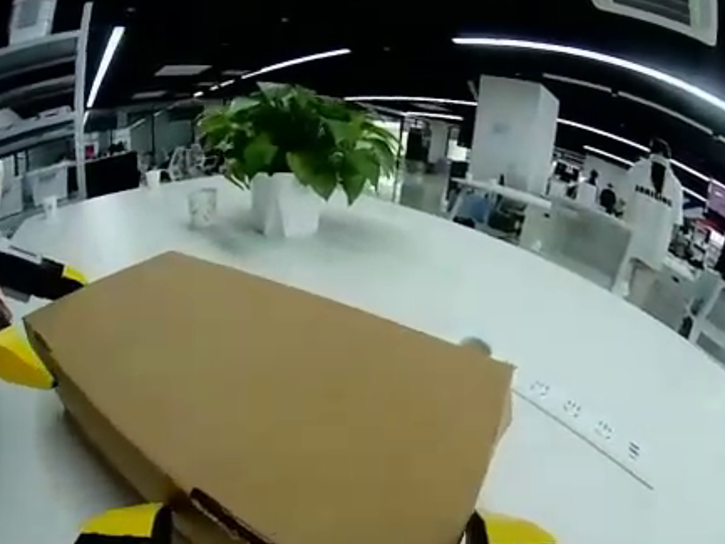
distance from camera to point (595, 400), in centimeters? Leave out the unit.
31.2
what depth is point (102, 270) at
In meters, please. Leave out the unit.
0.472
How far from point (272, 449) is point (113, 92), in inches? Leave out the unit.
294.5
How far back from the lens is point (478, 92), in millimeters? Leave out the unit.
5118
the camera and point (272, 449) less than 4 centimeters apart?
No.
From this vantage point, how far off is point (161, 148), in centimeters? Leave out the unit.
581.2
